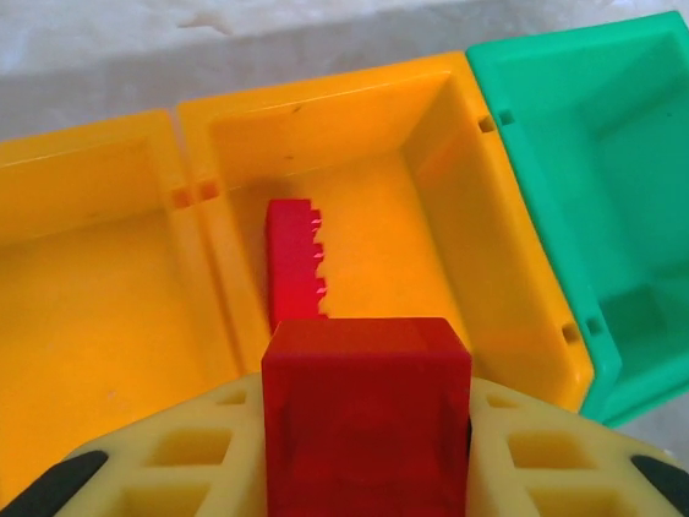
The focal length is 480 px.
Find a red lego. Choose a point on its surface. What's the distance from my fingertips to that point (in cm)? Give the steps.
Where the fingertips would meet: at (368, 403), depth ≈ 9.4 cm
Red lego: at (366, 420), depth ≈ 6.7 cm
Forward = object depth − fingertip depth = 6.7 − 9.4 = -2.7 cm
Right of the fingertips ≈ 0.0 cm
Down from the fingertips ≈ -0.7 cm
Straight-line distance = √(forward² + right² + down²) = √((-2.7)² + 0.0² + (-0.7)²) = 2.8 cm
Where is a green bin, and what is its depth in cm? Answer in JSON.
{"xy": [617, 137], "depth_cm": 28.1}
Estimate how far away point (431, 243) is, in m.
0.26
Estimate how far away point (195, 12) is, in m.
0.27
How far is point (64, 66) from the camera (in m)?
0.24
